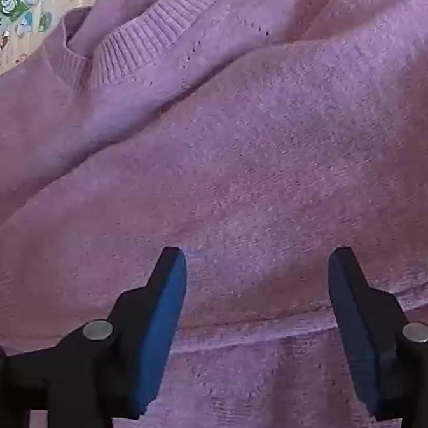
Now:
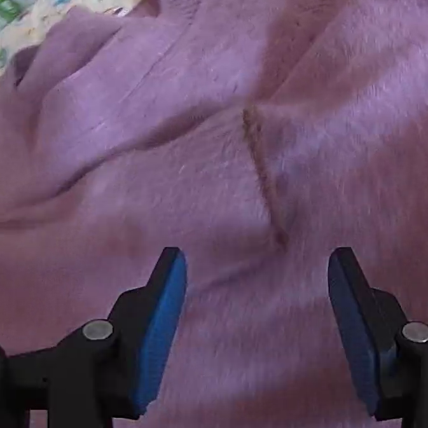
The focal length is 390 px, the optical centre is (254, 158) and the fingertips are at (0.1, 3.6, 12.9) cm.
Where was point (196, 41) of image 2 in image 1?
out of view
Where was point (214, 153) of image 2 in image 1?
[251, 80]
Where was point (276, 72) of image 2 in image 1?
[301, 20]
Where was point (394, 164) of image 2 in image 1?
[393, 83]
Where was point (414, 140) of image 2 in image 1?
[409, 65]
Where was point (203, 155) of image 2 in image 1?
[241, 82]
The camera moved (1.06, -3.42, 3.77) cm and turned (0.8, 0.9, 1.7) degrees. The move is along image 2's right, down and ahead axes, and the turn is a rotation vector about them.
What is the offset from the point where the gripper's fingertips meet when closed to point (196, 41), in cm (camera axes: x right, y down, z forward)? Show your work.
Match in image 1: out of view, so can't triangulate
Depth ≈ 18.1 cm
Right of the camera ≈ -2.8 cm
Down from the camera ≈ -5.6 cm
From the fingertips = (right, down, depth) − fingertips = (-2.8, -5.6, 18.1) − (0.1, 3.6, 12.9) = (-2.9, -9.2, 5.2) cm
Is that point where the fingertips would close? no
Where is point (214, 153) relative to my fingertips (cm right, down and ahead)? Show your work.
Match in image 1: (251, 80)
Lens distortion: small
With the camera's turn undone = (251, 80) rotated by (-0.8, -0.9, -1.7) degrees = (243, 86)
Shift in y = 86 − 153 = -67 px
Pixels from centre = 86 − 158 = -72 px
Depth = (focal length × move down − pixels from centre × move ahead) ÷ shift = (390 × (-3.42) − (-72) × 3.77) ÷ (-67) = (-1333.8 − (-271.44)) ÷ (-67) = -1062.36 ÷ (-67) = 15.9 cm
Right of the camera = (x − centre x) × depth ÷ focal length = (214 − 254) × 15.9 ÷ 390 = -1.6 cm
Down from the camera = (y − centre y) × depth ÷ focal length = (153 − 158) × 15.9 ÷ 390 = -0.2 cm
From the fingertips = (right, down, depth) − fingertips = (-1.6, -0.2, 15.9) − (0.1, 3.6, 12.9) = (-1.7, -3.8, 3.0) cm
Is that point where the fingertips would close? no
